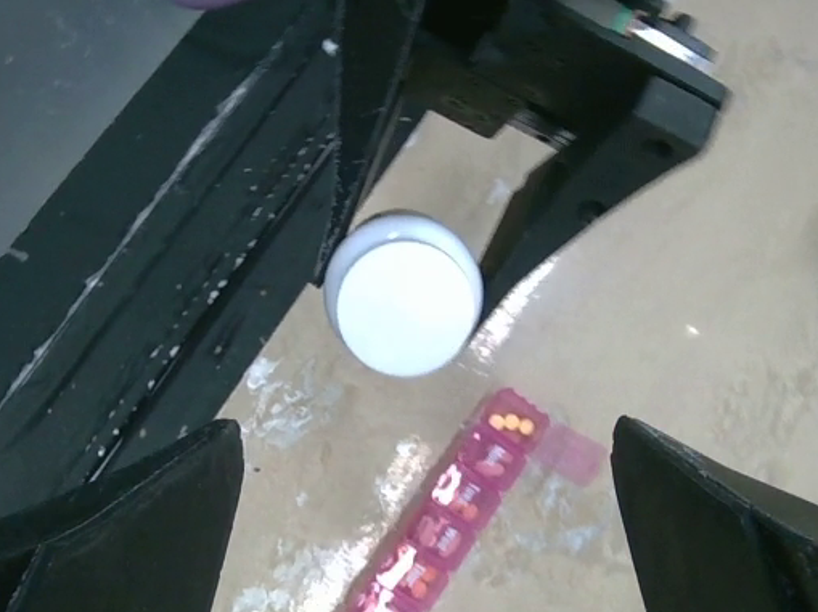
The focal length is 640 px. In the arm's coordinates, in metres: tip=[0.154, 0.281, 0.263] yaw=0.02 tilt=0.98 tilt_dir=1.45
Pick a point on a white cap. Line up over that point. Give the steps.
White cap: pixel (405, 294)
Spot straight below the gripper: (347, 422)
Gap right in the image: about -0.001 m
Gap up in the image: about 0.037 m
Image right, in the arm's axes = (cos(yaw), sin(yaw)) = (cos(0.02), sin(0.02)) = (1.000, 0.020)
Image up, in the arm's axes = (-sin(yaw), cos(yaw)) = (-0.020, 1.000)
Move = gap right * image right + gap up * image up = -0.001 * (1.000, 0.020) + 0.037 * (-0.020, 1.000) = (-0.002, 0.037) m
Goal = tip + move = (0.154, 0.281) + (-0.002, 0.037) = (0.152, 0.318) m
Distance to move = sqrt((-0.002)^2 + 0.037^2) = 0.037 m
Already lined up (within 0.02 m)? 0.037 >= 0.02, so no
